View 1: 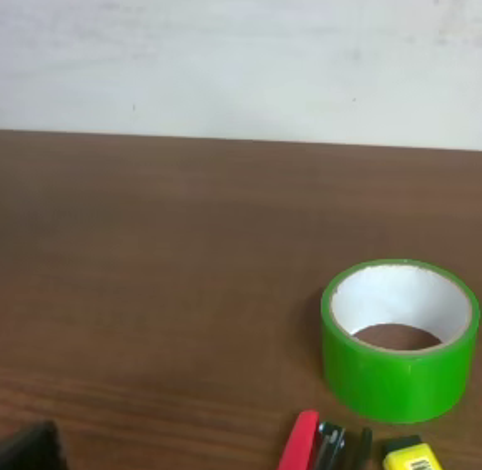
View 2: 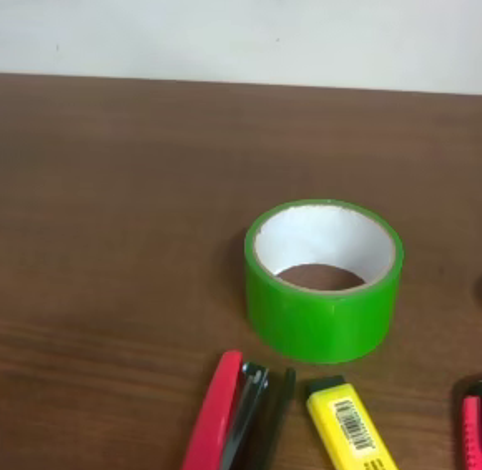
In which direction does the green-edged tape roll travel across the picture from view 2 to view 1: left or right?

right

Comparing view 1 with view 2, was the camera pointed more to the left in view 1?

yes

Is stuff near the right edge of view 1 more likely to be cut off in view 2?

no

